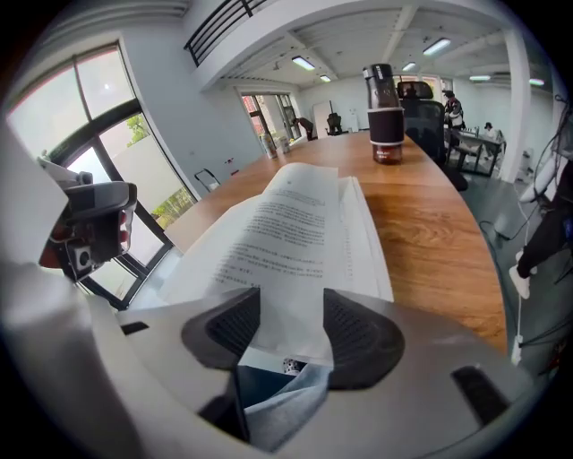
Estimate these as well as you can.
**What's the distance from my viewpoint to the surface at (386,139) in millimeters? A rough figure will do. Reply in plain English.**
It's about 254 mm away.

**I'd like the distance from the camera to the surface at (175,193). Measure in millimeters. A rough figure will do. Reply in plain English.**
It's 2193 mm away.

**Range to the surface at (205,164) in millimeters? A rough figure will do. Reply in plain English.**
Close to 2305 mm.

